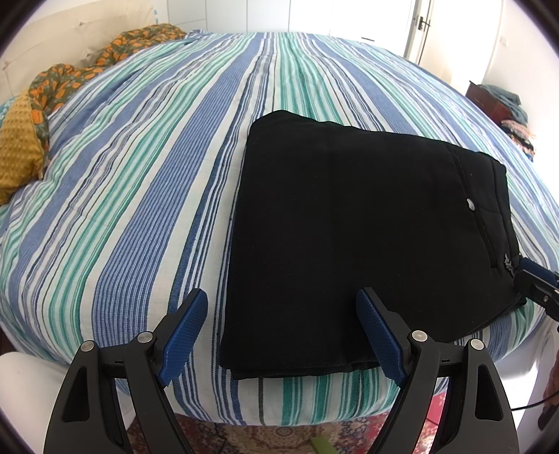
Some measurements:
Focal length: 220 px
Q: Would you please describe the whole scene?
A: A folded black garment lies on a bed covered with a blue, green and white striped spread. Black gripper fingers with teal tips reach in from the lower edge and the right side. A patterned orange and green fabric item is at the upper left, and a reddish patterned rug is visible on the floor below.
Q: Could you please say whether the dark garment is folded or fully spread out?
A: The dark garment is folded over rather than fully spread out.
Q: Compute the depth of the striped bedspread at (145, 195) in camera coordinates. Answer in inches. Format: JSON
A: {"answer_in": 7.3}
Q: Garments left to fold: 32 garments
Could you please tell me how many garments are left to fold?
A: 32 garments.
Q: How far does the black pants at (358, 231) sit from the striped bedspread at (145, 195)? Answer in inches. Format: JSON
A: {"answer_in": 7.4}
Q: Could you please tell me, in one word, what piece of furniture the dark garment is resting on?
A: Bed.
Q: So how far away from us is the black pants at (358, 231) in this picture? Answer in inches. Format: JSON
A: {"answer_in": 5.1}
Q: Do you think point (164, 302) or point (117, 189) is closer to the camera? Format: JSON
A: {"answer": "point (164, 302)"}
